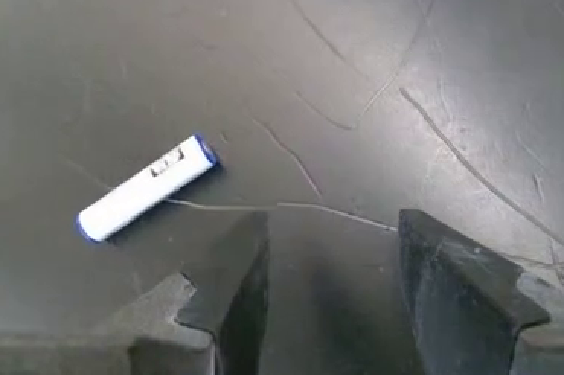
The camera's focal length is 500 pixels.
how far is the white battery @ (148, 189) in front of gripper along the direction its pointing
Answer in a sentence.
The gripper's remaining advance to be level with the white battery @ (148, 189) is 1.2 inches.
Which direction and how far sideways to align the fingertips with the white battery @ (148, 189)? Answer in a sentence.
To line the gripper up with the white battery @ (148, 189), it needs to move 1.9 inches left.
